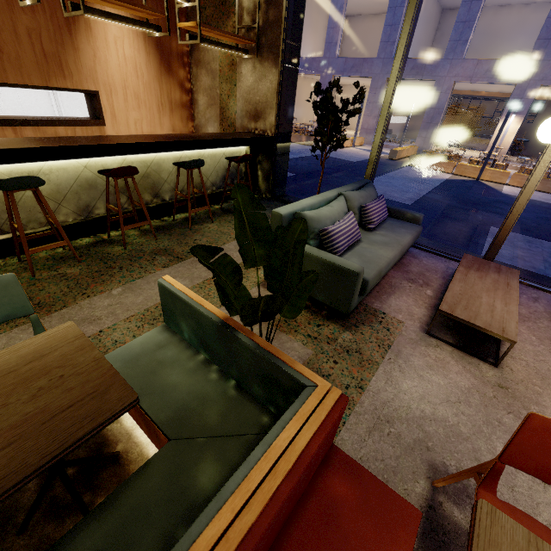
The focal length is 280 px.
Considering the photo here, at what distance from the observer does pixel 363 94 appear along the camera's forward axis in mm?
3750

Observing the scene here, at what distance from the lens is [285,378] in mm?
1243

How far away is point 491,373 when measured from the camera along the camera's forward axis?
2.36 metres

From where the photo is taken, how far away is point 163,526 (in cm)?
102

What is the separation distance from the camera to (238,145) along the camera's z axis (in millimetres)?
5215

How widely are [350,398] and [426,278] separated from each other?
231cm

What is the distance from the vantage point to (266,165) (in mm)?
5625

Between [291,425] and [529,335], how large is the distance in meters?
3.14

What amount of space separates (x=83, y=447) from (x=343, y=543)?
4.91 feet

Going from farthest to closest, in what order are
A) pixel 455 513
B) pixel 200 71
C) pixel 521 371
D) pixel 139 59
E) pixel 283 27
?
pixel 200 71 > pixel 139 59 > pixel 283 27 > pixel 521 371 > pixel 455 513

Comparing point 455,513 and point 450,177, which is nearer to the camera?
point 455,513

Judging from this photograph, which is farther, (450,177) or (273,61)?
(450,177)

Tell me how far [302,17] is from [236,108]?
1825 millimetres

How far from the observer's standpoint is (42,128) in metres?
4.46

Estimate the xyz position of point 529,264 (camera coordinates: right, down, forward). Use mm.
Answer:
(4826, -204, 5227)

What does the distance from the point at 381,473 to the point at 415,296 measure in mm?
2119

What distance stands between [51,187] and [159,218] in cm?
144

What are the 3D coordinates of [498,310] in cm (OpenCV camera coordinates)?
(211, 33, 261)

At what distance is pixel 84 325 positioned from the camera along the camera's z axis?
2.40 meters

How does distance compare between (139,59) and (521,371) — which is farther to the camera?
(139,59)

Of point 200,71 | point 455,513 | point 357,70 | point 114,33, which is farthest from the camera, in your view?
point 357,70

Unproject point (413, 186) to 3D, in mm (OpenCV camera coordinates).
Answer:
(4984, -3214, 9938)

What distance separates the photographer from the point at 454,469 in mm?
1690
